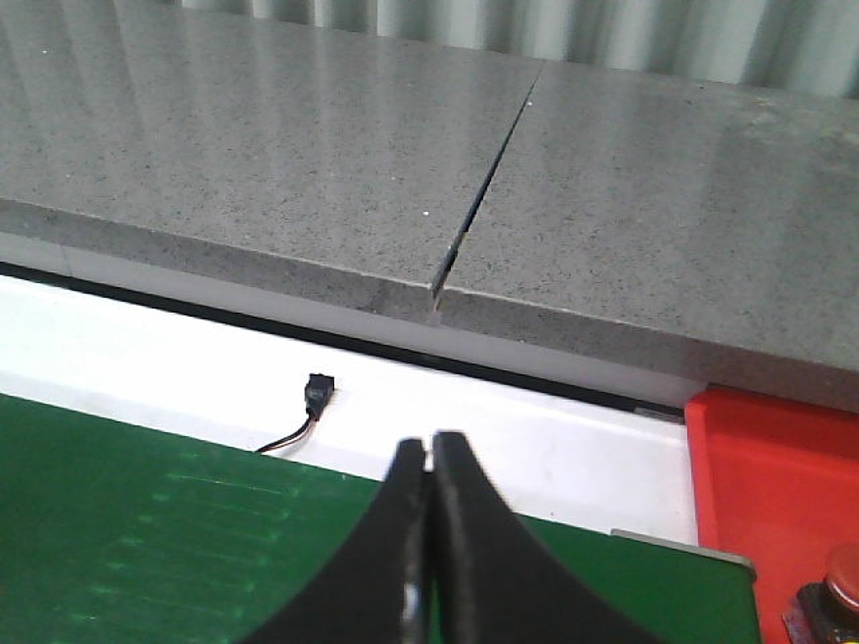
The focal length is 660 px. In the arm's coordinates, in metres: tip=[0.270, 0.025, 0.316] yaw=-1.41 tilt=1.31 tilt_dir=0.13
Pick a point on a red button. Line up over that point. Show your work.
Red button: pixel (844, 576)
Going straight down, the gripper lands: below the picture
Error right in the picture: about 0.240 m
Error up in the picture: about 0.132 m
Picture right, in the arm's axes = (cos(yaw), sin(yaw)) = (cos(-1.41), sin(-1.41)) = (0.160, -0.987)
Picture up, in the arm's axes = (-sin(yaw), cos(yaw)) = (0.987, 0.160)
Move = error right * picture right + error up * picture up = 0.240 * (0.160, -0.987) + 0.132 * (0.987, 0.160) = (0.169, -0.216) m
New position = tip + move = (0.270, 0.025) + (0.169, -0.216) = (0.439, -0.191) m
Distance to move = sqrt(0.169^2 + (-0.216)^2) = 0.274 m
Lined up before the move (within 0.02 m)? 0.274 >= 0.02, so no
